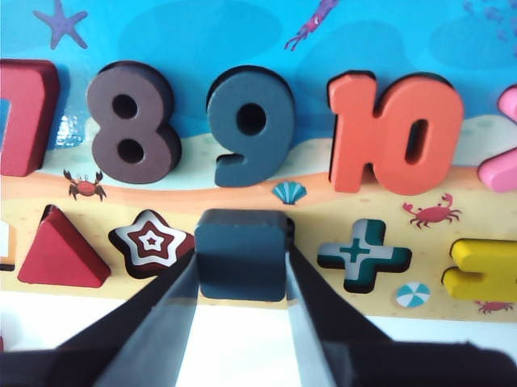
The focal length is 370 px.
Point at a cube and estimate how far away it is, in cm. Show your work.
Position in the image: (243, 252)
Opposite edges: (242, 300), (245, 210)
Apparent span = sqrt((245 - 242)^2 + (300 - 210)^2) = 90 px
Actual span ≈ 3.3 cm
Distance = focal length * actual span / apparent span = 370 * 3.3 / 90 = 13.6 cm
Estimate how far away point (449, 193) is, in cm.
12.7
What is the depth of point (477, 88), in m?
0.111
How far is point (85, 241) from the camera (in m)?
0.144
